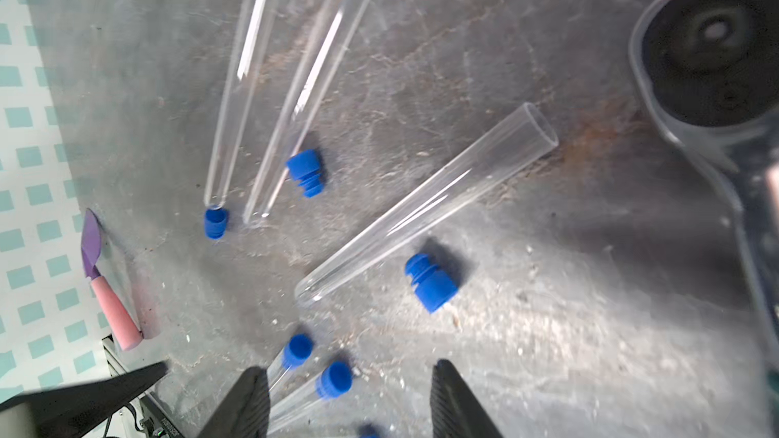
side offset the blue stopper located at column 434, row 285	0.03 m right
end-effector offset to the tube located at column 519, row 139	0.06 m right, then 0.05 m up, then 0.05 m forward
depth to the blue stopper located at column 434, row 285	0.13 m
